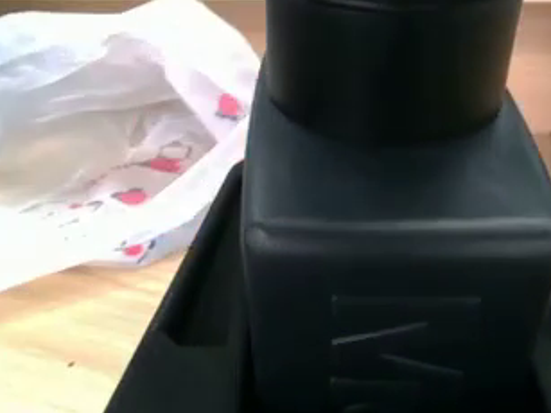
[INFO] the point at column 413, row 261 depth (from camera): 0.06 meters
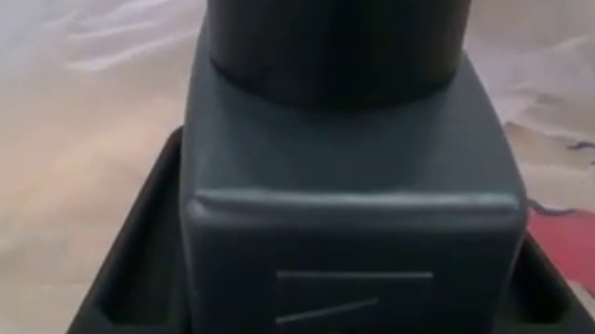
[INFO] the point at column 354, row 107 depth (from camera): 0.07 meters
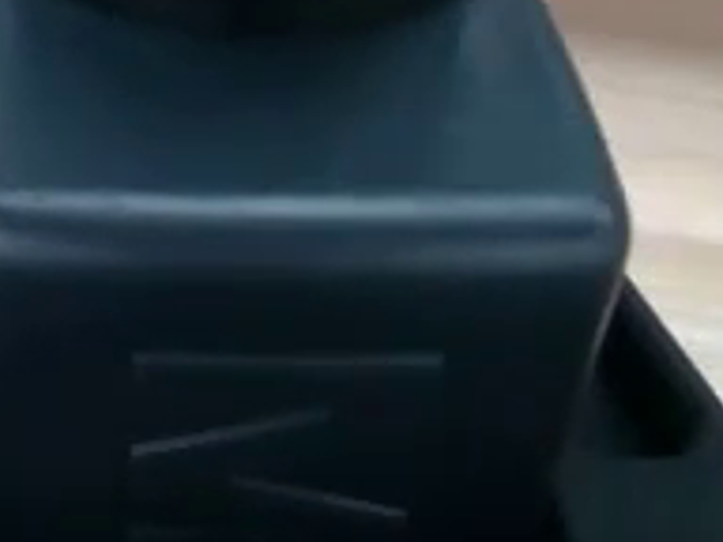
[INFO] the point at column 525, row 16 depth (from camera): 0.08 meters
